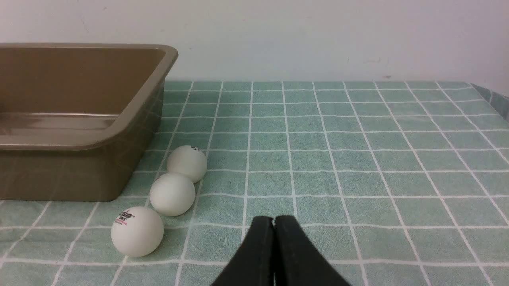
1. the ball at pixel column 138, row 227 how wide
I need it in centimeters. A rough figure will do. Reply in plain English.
Something like 4 cm.
